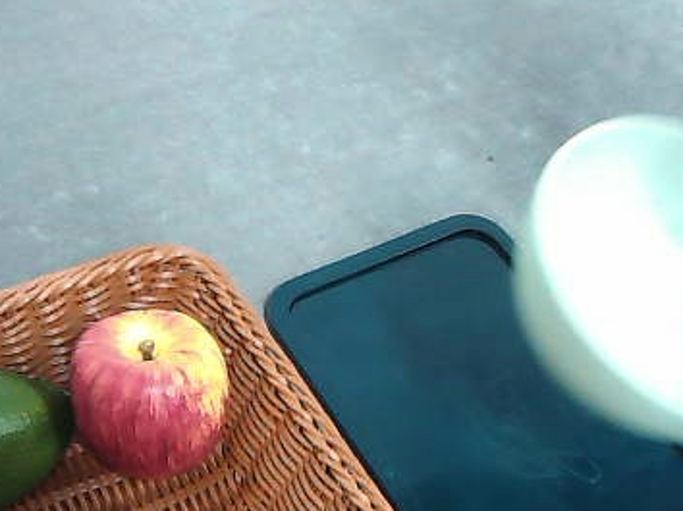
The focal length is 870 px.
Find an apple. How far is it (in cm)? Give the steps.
Pixel: (149, 375)
Edge pixels: (148, 309), (148, 477)
Span in the image = 477 − 309 = 168 px
Actual span ≈ 7.5 cm
Depth = focal length × actual span ÷ span in the image = 870 × 7.5 ÷ 168 = 38.8 cm
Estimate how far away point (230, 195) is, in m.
0.548
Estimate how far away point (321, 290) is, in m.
0.507
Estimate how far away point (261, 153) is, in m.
0.573
